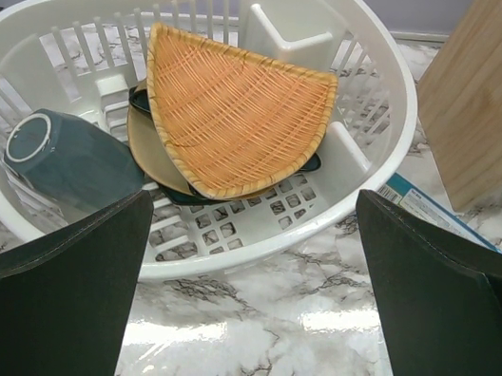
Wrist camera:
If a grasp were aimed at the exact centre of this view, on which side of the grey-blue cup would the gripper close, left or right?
right
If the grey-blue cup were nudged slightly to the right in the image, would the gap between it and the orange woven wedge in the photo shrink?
yes
